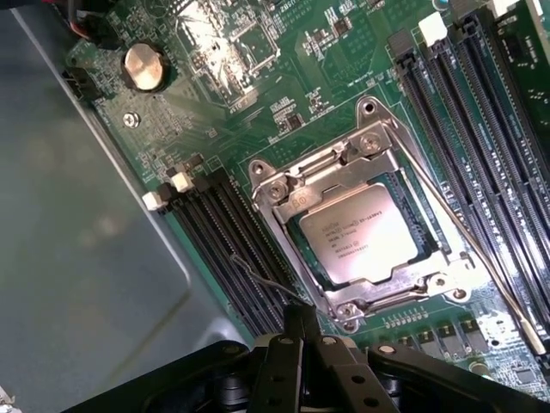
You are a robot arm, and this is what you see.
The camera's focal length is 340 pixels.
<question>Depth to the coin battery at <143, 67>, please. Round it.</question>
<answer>approx. 6 inches</answer>
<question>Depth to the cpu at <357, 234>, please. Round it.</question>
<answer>approx. 6 inches</answer>
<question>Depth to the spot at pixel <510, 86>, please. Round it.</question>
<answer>approx. 5 inches</answer>
